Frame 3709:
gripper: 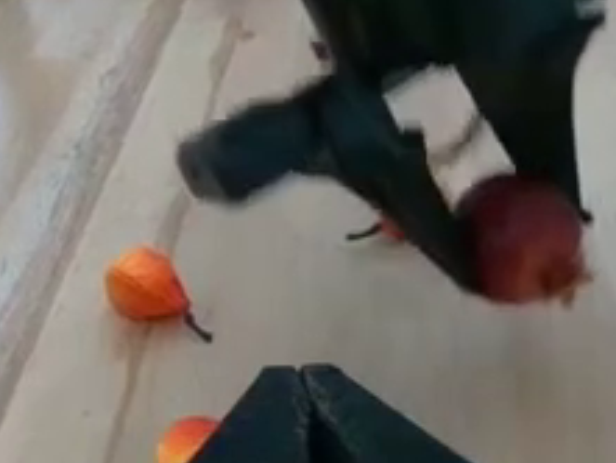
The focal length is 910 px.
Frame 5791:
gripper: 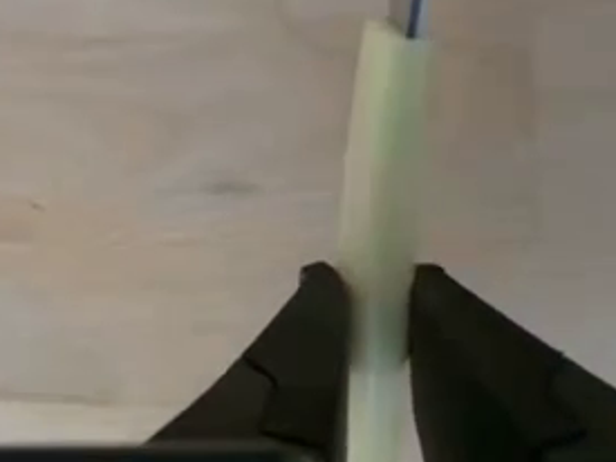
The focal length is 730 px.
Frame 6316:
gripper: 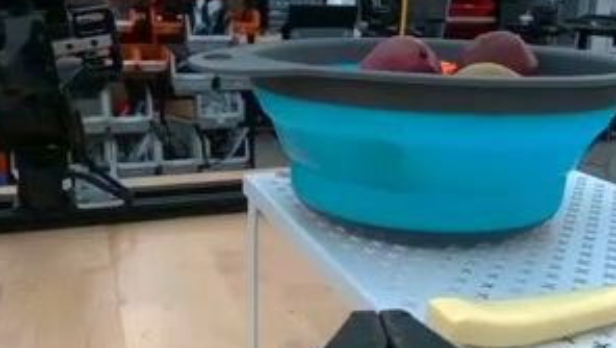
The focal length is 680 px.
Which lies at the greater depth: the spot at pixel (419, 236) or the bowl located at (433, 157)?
spot at pixel (419, 236)
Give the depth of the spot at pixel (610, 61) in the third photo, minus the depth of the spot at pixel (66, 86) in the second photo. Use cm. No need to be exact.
20
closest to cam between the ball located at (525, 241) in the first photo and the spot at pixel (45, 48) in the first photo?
ball located at (525, 241) in the first photo
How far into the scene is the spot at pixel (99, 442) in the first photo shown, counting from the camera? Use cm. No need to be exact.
32
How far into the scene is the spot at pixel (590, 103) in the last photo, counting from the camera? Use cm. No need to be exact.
27
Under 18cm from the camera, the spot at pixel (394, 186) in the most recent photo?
No
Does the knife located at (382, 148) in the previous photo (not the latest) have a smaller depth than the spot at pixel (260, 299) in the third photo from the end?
Yes
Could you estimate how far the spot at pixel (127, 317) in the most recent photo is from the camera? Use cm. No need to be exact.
53
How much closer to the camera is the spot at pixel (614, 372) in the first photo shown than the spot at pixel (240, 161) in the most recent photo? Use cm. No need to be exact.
210
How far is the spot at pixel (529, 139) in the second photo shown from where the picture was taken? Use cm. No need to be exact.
14
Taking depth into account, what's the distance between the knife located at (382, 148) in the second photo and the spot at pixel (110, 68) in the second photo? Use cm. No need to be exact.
7
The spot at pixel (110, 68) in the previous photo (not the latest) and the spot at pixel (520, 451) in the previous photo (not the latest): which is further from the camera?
spot at pixel (110, 68) in the previous photo (not the latest)
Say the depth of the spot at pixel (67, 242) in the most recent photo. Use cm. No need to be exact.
69
